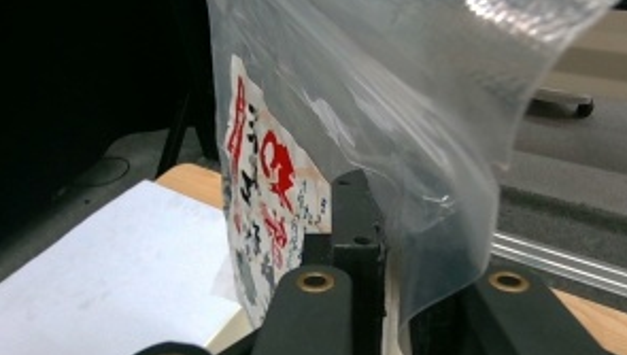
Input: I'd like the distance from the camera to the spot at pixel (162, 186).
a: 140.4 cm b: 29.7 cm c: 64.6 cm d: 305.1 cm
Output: c
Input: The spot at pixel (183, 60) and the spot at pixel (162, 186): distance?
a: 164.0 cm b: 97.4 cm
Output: b
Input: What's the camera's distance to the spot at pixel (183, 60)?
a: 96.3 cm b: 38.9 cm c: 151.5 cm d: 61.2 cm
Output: c
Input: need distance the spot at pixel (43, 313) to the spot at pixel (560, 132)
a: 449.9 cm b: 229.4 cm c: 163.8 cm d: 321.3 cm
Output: c
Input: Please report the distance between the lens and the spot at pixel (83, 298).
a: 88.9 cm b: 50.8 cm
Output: b
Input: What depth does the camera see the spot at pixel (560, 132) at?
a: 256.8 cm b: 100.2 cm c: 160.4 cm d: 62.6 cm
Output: c
